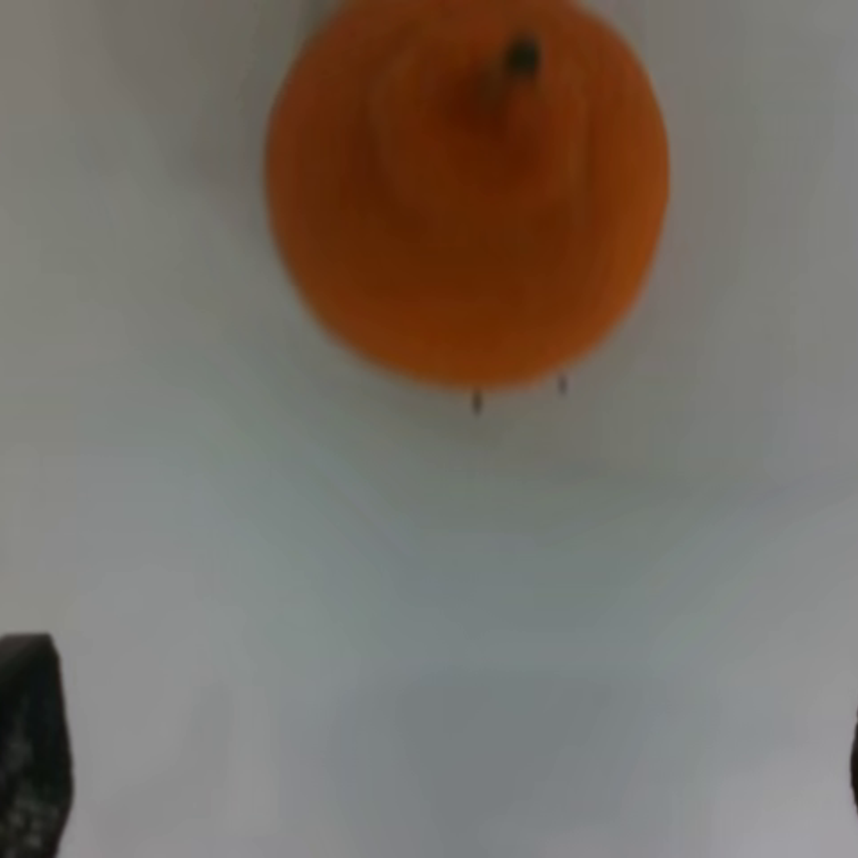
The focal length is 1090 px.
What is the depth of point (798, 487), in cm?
26.7
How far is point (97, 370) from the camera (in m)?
0.269
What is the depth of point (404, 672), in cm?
27.2
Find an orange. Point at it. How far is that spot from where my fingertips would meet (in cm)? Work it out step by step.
Where the fingertips would meet: at (446, 701), depth ≈ 12.0 cm
Orange: at (467, 186), depth ≈ 23.2 cm
Ahead = object depth − fingertip depth = 23.2 − 12.0 = 11.2 cm
Right of the fingertips ≈ 0.7 cm
Down from the fingertips ≈ -8.2 cm
Total distance = √(ahead² + right² + down²) = √(11.2² + 0.7² + (-8.2)²) = 13.9 cm
